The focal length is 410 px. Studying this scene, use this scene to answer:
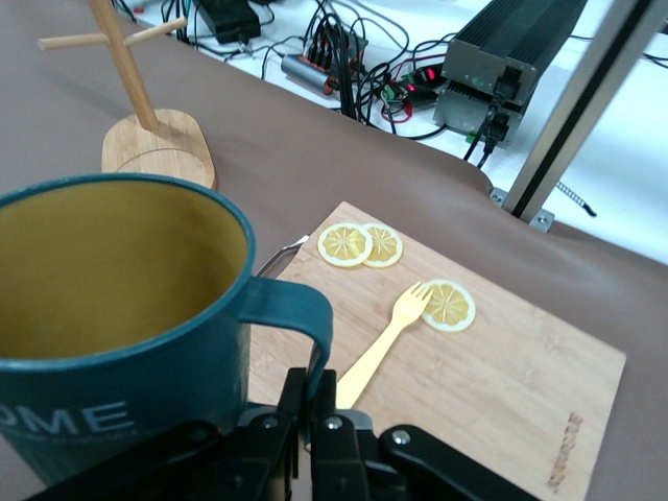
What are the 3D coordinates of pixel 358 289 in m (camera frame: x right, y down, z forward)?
(0.022, 0.035, 0.414)

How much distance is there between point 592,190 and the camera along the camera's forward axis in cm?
54.4

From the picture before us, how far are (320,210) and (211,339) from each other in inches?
15.92

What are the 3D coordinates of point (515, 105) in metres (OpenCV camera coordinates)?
(0.242, -0.203, 0.546)

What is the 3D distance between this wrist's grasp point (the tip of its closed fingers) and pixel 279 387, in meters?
0.203

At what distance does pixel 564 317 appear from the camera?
41.0 centimetres

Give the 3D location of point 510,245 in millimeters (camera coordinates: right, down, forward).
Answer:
(196, -10, 456)

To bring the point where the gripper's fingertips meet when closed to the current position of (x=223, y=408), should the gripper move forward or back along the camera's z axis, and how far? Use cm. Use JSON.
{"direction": "back", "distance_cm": 4.5}

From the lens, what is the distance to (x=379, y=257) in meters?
0.434

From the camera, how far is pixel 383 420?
342 millimetres

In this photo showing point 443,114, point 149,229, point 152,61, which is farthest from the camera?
point 152,61

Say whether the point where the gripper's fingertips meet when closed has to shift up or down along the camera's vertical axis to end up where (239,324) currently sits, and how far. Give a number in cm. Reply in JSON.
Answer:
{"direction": "up", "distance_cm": 4.4}

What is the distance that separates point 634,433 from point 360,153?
1.396 feet

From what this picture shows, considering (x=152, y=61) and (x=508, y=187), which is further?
(x=152, y=61)

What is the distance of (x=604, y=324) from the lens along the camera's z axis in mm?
411

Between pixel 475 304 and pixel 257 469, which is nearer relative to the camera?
pixel 257 469

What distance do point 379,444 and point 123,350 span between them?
0.243ft

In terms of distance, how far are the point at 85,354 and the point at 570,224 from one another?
0.511 m

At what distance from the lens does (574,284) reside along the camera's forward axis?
43.3 cm

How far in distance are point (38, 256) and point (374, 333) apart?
11.95 inches

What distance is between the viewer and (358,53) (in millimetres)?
639

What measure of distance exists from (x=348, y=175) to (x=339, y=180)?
13mm

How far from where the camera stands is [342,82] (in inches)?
24.02

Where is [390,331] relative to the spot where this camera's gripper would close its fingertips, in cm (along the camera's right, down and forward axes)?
(6.1, 1.0, 21.8)

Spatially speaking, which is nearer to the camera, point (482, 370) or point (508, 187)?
point (482, 370)

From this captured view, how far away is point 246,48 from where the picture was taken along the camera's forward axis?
0.724 meters

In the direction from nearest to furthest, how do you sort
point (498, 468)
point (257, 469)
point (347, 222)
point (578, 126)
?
point (257, 469) < point (498, 468) < point (578, 126) < point (347, 222)
